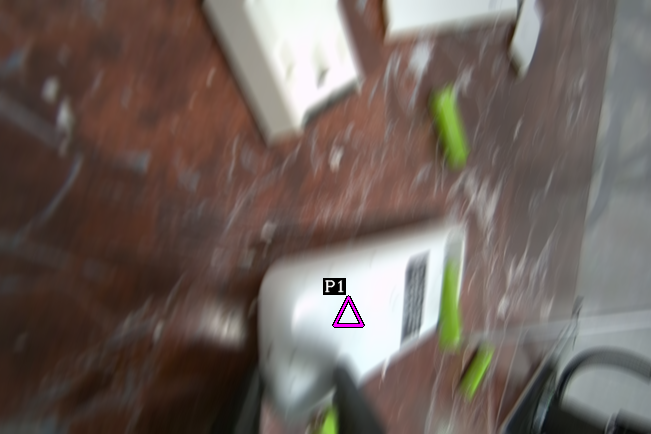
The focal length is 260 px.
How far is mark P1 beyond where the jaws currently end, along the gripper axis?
around 0.9 centimetres

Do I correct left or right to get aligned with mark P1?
right

